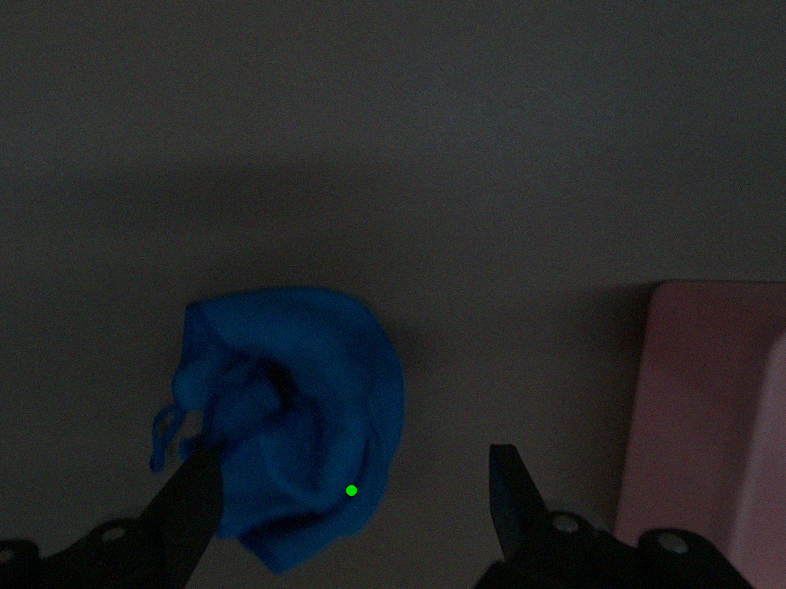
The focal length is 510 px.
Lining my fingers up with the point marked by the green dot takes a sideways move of 0.7 cm to the left.
